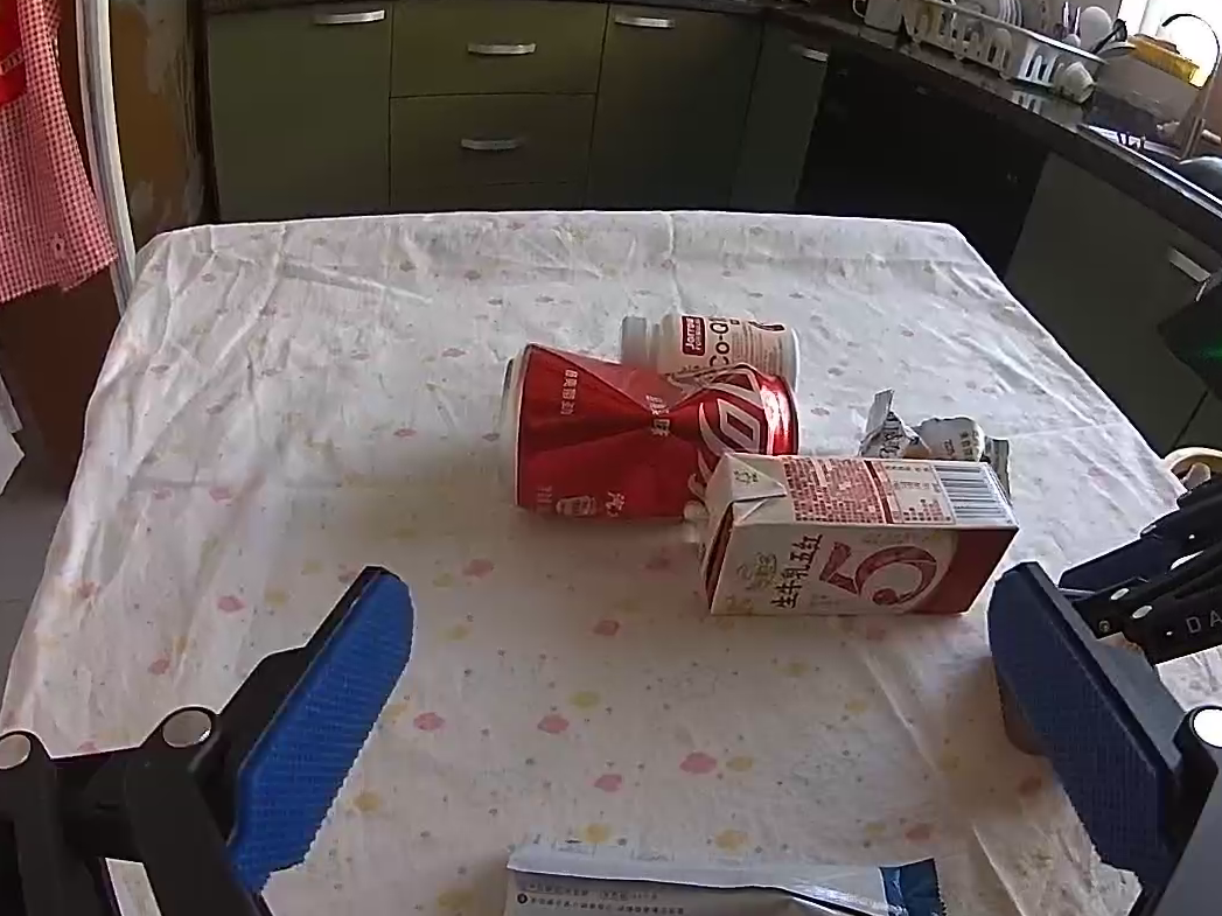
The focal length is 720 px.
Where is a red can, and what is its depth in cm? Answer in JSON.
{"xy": [603, 440], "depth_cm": 25.3}
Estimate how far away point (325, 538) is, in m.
0.250
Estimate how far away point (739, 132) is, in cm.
171.8
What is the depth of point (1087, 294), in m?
0.939
